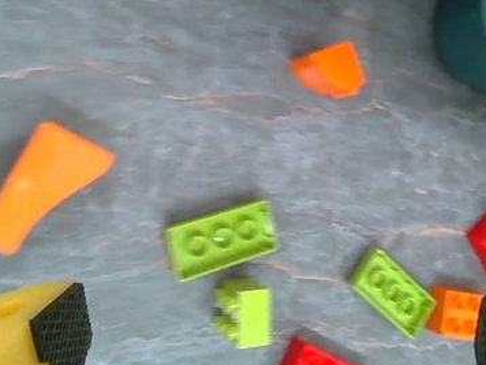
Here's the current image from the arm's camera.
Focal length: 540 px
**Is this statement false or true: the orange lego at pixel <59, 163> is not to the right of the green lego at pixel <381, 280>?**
True.

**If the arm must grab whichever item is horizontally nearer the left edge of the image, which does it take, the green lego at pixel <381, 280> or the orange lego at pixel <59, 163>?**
The orange lego.

